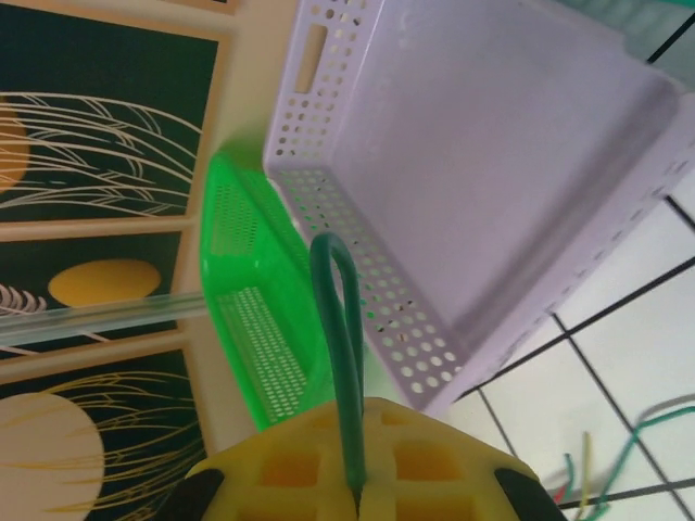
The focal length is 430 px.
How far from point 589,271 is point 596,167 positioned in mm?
65

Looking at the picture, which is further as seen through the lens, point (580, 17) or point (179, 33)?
point (179, 33)

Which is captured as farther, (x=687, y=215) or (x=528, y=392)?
(x=528, y=392)

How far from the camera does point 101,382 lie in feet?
2.57

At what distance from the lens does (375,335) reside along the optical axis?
0.35 metres

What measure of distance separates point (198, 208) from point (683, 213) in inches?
25.28

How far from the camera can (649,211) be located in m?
0.24

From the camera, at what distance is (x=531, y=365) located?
1.045 feet

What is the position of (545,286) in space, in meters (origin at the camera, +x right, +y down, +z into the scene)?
(0.099, 0.010, 0.212)

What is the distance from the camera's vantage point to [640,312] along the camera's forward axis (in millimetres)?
252

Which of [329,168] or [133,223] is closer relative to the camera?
[329,168]

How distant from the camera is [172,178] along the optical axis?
626mm

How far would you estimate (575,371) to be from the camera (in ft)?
0.95

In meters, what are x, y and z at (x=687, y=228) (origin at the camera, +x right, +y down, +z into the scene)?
(0.183, -0.020, 0.228)

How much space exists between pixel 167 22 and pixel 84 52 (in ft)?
0.30

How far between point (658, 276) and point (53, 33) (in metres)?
0.55

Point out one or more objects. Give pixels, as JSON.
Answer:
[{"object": "thin green wire", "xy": [339, 327]}]

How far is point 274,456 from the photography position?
2.74 inches
